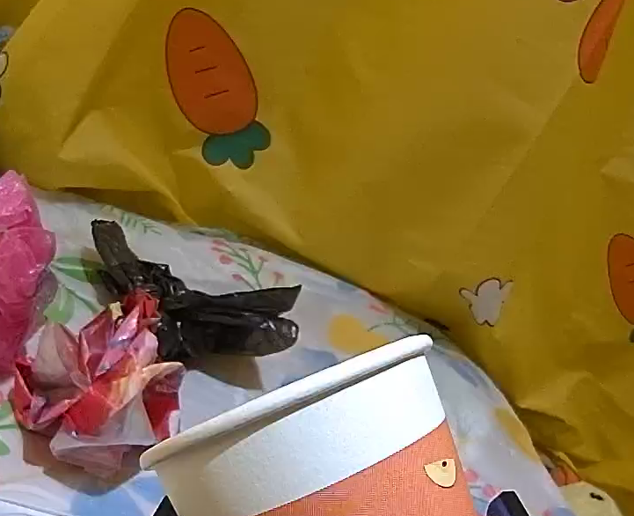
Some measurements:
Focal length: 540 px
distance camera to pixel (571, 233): 0.586 meters
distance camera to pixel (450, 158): 0.475 meters
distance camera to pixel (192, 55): 0.476 meters
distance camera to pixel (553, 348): 0.635 meters
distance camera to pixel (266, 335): 0.338 meters
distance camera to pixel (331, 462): 0.080 meters
